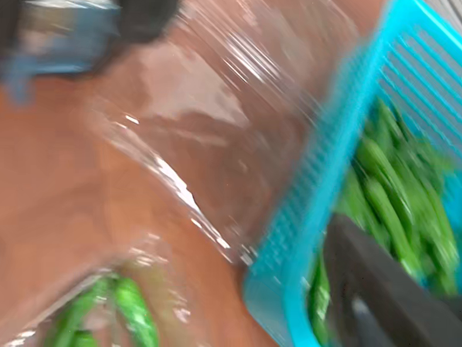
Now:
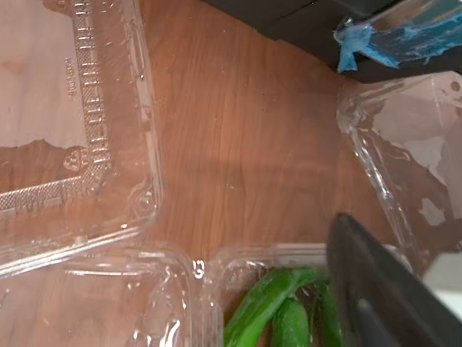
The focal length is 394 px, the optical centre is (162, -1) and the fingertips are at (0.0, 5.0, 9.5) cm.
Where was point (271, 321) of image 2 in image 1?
out of view
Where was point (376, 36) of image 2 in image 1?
[35, 55]
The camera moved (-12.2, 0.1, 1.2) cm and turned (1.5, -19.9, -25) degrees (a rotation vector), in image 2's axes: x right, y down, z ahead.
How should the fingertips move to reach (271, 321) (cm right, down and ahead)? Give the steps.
In image 1: out of view, so can't triangulate
Depth ~ 24.2 cm
Right of the camera ~ 6.8 cm
Down from the camera ~ 18.5 cm
From the fingertips = (right, down, depth) - fingertips = (6.8, 18.5, 24.2) - (0.0, 5.0, 9.5) = (6.8, 13.5, 14.7) cm
Between the fingers? no
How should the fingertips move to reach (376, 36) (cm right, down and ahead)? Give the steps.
In image 1: (35, 55)
Lens distortion: small
Corrected for the turn = (35, 55) rotated by (-1.5, 19.9, 25) degrees = (159, 35)
Parallax in x = 159 - 376 = -217 px
Pixels from centre = 159 - 162 = -3 px
Depth = (focal length * move right - pixels from centre * move ahead) / parallax = (394 * (-12.2) - (-3) * 1.2) / (-217) = (-4806.8 - (-3.6)) / (-217) = -4803.2 / (-217) = 22.1 cm
Right of the camera ~ 12.0 cm
Down from the camera ~ 1.9 cm
From the fingertips = (right, down, depth) - fingertips = (12.0, 1.9, 22.1) - (0.0, 5.0, 9.5) = (12.0, -3.1, 12.6) cm
Between the fingers? no
